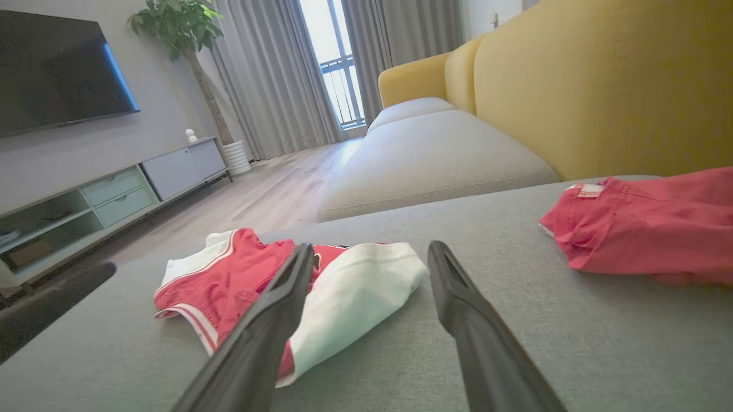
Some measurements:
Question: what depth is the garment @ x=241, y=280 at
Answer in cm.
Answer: Maybe 31.2 cm.

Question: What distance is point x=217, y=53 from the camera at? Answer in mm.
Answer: The camera is 3485 mm from point x=217, y=53.

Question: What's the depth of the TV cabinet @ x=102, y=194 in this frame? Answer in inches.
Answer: 71.1 in or so.

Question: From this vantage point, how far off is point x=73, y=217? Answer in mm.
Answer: Roughly 1639 mm from the viewpoint.

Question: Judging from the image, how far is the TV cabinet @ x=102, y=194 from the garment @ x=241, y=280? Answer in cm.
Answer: Roughly 221.0 cm.

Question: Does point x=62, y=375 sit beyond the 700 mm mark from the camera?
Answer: No.

